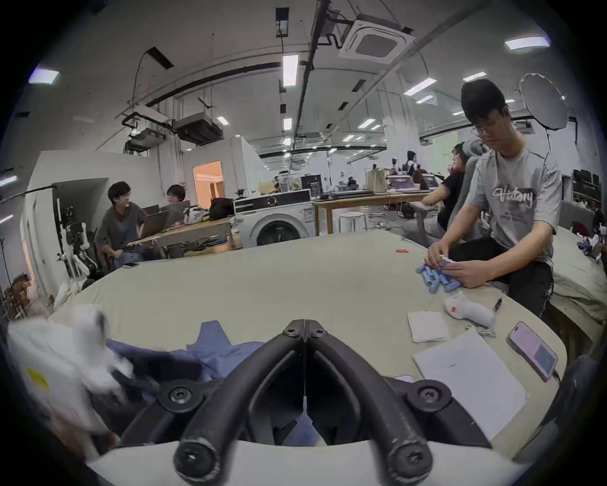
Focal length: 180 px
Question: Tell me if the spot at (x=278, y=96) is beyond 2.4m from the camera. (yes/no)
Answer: yes

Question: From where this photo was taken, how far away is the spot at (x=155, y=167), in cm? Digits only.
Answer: 434.1

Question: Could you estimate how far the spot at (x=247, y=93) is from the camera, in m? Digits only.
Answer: 5.202

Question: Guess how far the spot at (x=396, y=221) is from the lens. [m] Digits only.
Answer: 3.540

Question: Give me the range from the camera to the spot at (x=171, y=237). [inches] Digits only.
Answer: 49.2

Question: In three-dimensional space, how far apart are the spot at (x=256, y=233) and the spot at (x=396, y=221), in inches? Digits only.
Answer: 128.2

